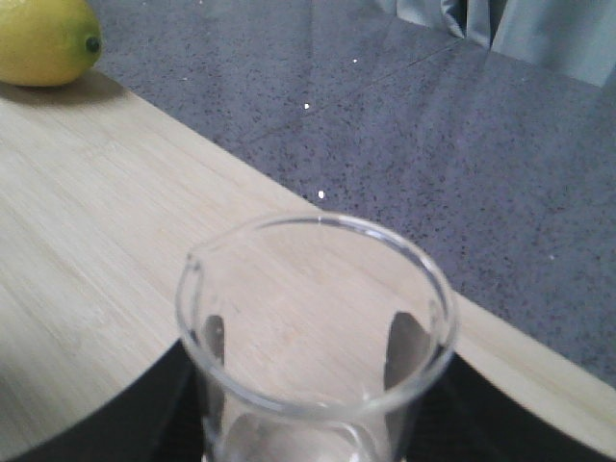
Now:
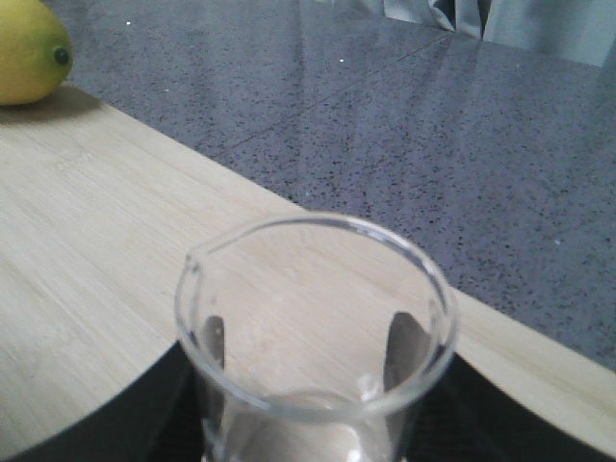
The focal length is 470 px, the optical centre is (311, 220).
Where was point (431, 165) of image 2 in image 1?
[438, 174]
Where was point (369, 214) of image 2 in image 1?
[379, 218]
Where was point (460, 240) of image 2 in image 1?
[463, 249]
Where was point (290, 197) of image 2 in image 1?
[305, 197]
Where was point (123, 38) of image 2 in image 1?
[140, 19]
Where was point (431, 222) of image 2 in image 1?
[437, 230]
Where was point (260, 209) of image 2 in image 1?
[280, 208]
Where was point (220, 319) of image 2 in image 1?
on the gripper
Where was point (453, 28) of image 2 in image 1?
[463, 35]
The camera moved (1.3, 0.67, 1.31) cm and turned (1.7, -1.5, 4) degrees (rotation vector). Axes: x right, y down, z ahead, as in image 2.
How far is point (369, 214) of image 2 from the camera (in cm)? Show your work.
Match in image 1: (379, 218)
Lens distortion: small
Corrected for the turn = (379, 218) rotated by (-1.7, 1.5, -4) degrees = (392, 227)
Parallax in x = 392 - 369 = 23 px
Pixels from centre = 392 - 311 = 81 px
Depth = (focal length * move right - pixels from centre * move ahead) / parallax = (470 * 1.3 - 81 * 1.31) / 23 = (611 - 106.11) / 23 = 504.89 / 23 = 22.0 cm
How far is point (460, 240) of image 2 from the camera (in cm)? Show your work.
Match in image 1: (463, 249)
Lens distortion: small
Corrected for the turn = (463, 249) rotated by (-1.7, 1.5, -4) degrees = (479, 252)
Parallax in x = 479 - 460 = 19 px
Pixels from centre = 479 - 311 = 168 px
Depth = (focal length * move right - pixels from centre * move ahead) / parallax = (470 * 1.3 - 168 * 1.31) / 19 = (611 - 220.08) / 19 = 390.92 / 19 = 20.6 cm
